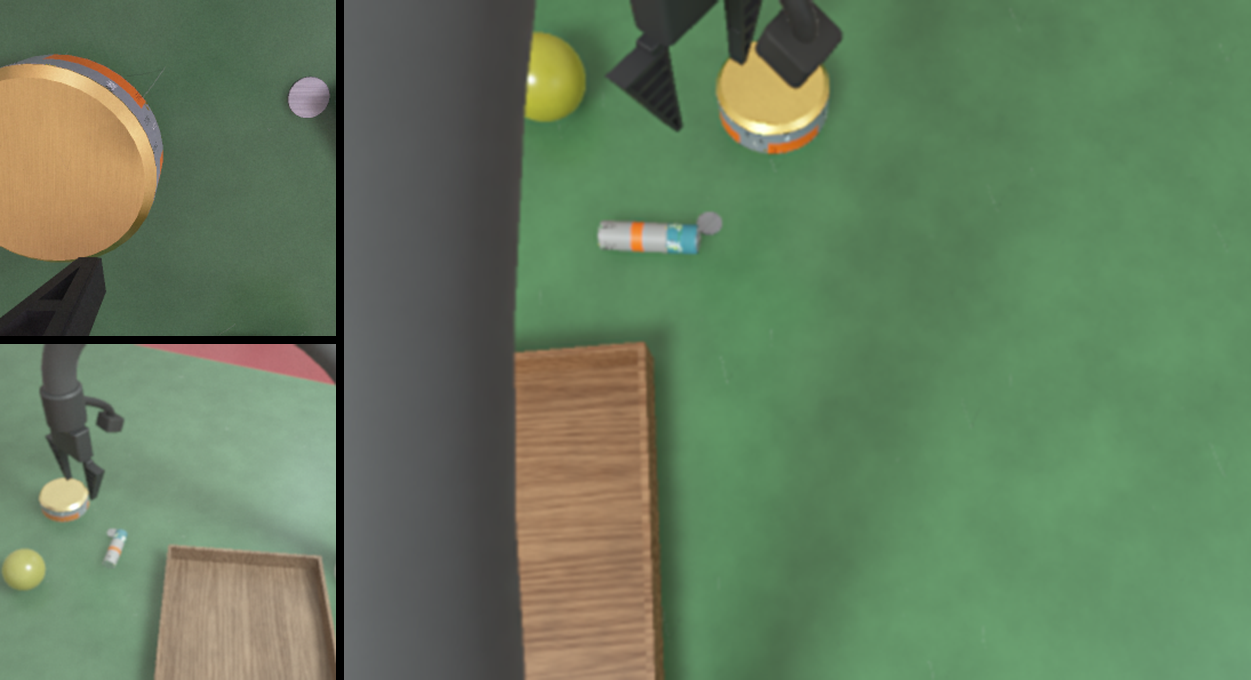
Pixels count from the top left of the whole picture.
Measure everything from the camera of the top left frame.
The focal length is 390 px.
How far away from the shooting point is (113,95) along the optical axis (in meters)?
0.146

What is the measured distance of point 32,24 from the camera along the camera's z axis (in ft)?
0.556

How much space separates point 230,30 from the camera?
16.2cm

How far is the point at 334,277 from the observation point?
0.682ft

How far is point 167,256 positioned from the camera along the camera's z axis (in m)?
0.211

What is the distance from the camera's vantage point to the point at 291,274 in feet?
0.687

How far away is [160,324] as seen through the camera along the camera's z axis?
0.753ft

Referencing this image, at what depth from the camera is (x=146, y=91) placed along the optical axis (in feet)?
0.578

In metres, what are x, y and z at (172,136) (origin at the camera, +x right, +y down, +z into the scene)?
(0.003, -0.015, 0.184)

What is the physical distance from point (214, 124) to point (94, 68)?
0.058m

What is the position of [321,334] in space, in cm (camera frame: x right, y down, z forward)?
(9.0, 9.8, 22.4)
